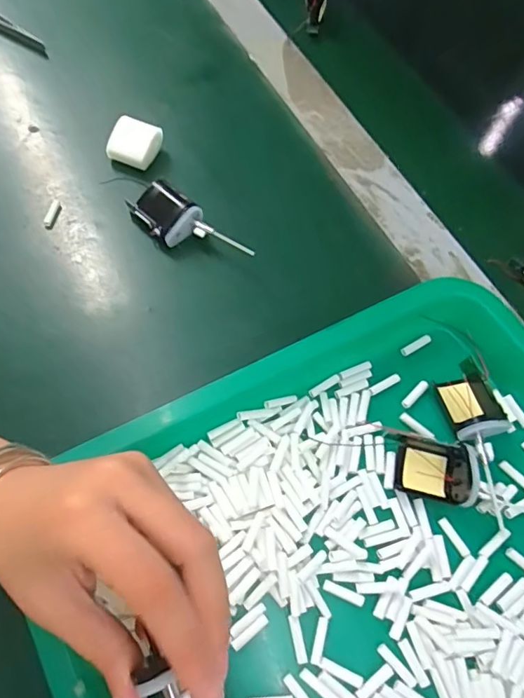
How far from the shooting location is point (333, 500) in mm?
295

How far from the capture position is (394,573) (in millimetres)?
280

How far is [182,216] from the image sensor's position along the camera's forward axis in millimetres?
361

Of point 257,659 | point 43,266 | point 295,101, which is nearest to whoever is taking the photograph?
point 257,659

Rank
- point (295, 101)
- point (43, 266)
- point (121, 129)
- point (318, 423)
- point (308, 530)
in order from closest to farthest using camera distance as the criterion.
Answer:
point (308, 530)
point (318, 423)
point (43, 266)
point (121, 129)
point (295, 101)

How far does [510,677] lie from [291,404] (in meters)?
0.180

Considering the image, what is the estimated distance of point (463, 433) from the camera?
1.016ft

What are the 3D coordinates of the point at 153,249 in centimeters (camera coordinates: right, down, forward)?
(-8.1, -7.4, 37.2)

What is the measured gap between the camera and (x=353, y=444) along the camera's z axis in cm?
31.0

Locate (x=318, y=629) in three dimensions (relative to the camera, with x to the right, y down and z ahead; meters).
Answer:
(0.029, 0.149, 0.264)

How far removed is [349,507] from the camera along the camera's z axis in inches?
11.56

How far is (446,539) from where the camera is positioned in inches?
11.53

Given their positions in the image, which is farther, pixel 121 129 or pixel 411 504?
pixel 121 129

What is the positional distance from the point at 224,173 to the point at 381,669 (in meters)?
0.356

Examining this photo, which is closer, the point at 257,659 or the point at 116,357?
the point at 257,659

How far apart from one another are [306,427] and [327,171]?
0.739ft

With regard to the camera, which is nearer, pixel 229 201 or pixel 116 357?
pixel 116 357

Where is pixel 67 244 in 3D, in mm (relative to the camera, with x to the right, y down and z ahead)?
(-144, -77, 362)

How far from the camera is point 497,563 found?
290 mm

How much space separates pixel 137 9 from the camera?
52.4 cm

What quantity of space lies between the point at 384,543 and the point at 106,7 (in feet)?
1.974

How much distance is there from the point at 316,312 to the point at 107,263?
15.6 centimetres

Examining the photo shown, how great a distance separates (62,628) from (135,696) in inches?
1.42
